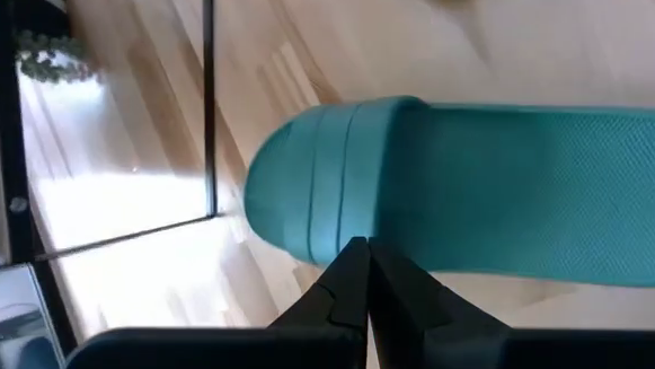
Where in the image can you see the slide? <485, 190>
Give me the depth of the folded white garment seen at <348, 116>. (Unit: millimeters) not visible
